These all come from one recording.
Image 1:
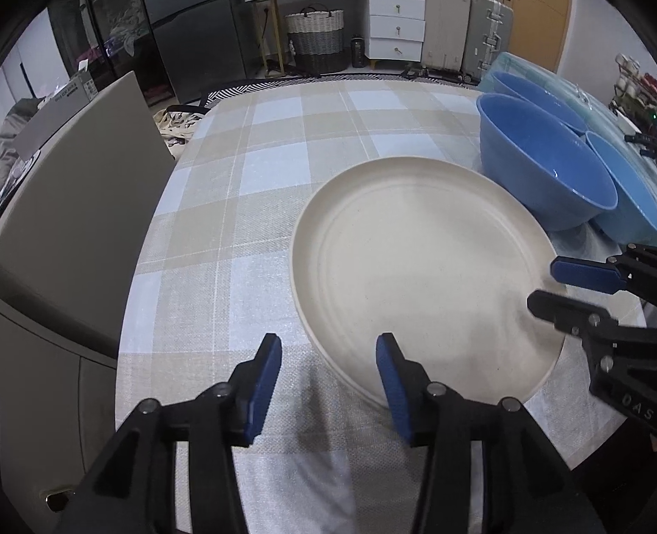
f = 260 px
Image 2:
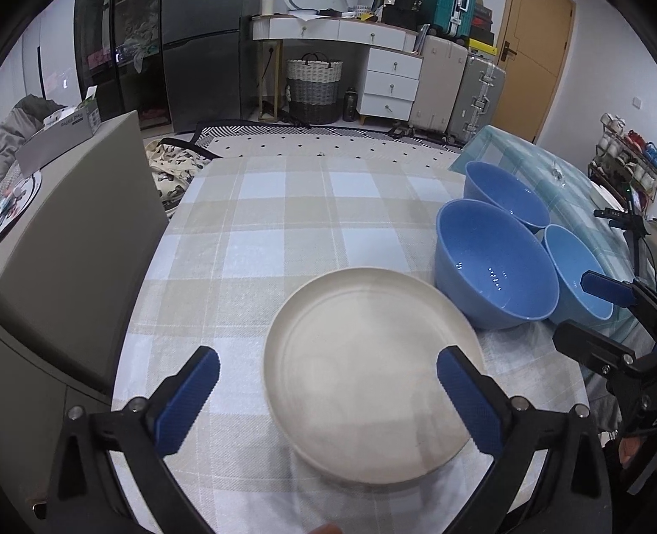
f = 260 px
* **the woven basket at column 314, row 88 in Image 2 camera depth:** 127.2 centimeters
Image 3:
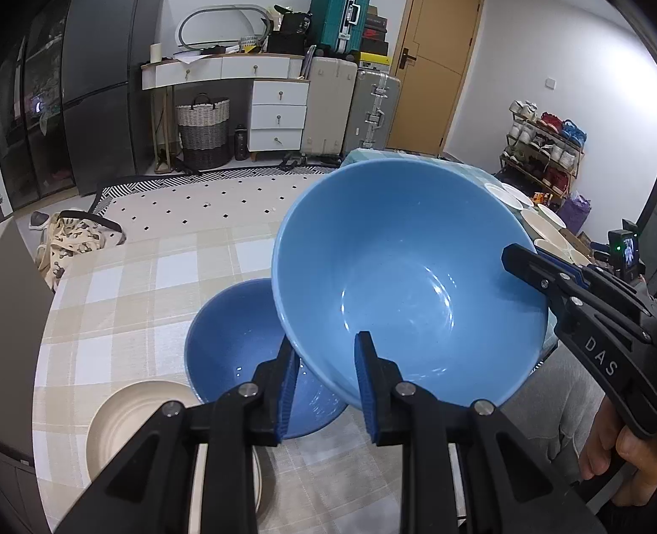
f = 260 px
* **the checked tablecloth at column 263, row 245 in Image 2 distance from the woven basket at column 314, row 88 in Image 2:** 140.9 centimeters
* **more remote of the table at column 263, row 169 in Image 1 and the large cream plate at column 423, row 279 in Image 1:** the table
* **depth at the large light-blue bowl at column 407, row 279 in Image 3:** 19.4 centimeters
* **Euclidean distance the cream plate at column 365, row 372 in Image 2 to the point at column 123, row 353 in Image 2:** 24.9 centimeters
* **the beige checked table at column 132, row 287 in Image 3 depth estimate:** 33.1 centimeters
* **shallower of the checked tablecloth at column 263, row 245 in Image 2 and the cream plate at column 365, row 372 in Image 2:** the cream plate
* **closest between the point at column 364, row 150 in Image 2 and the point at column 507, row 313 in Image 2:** the point at column 507, row 313 in Image 2
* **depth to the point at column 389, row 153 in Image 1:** 25.2 centimeters
